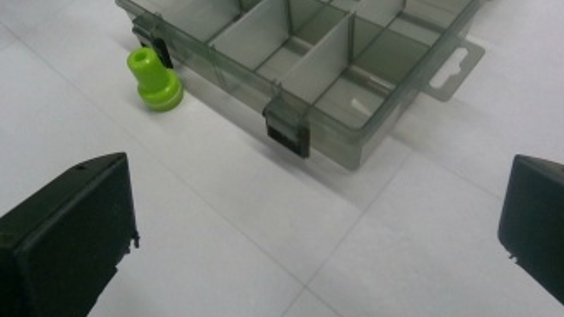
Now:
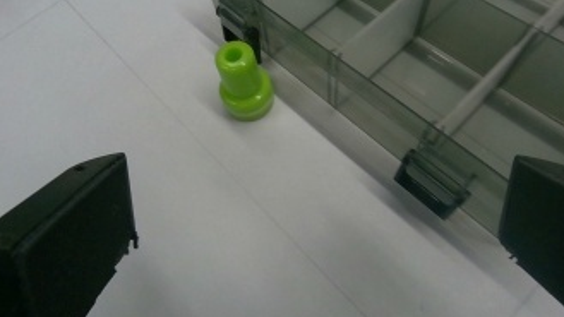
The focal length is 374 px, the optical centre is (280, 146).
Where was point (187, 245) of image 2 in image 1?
hidden
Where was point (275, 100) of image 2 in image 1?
[184, 94]
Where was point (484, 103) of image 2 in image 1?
[340, 77]
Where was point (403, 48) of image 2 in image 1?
[282, 45]
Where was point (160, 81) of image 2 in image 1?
[95, 91]
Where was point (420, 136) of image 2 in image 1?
[272, 95]
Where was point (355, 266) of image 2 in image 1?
[242, 203]
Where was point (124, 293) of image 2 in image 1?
hidden
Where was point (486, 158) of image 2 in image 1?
[340, 115]
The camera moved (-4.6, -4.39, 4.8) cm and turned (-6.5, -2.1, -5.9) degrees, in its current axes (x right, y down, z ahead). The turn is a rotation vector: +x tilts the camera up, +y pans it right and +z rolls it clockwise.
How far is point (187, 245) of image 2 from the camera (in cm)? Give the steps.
In image 1: hidden, so can't triangulate
Estimated depth ≈ 16.6 cm
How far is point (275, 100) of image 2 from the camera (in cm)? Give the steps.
In image 1: (184, 94)
Lens distortion: small
Without the rotation = (184, 94) rotated by (6.5, 2.1, 5.9) degrees = (204, 41)
Parallax in x = 204 - 275 = -71 px
Pixels from centre = 204 - 280 = -76 px
Depth = (focal length * move right - pixels from centre * move ahead) / parallax = (374 * (-4.6) - (-76) * 4.8) / (-71) = (-1720.4 - (-364.8)) / (-71) = -1355.6 / (-71) = 19.1 cm
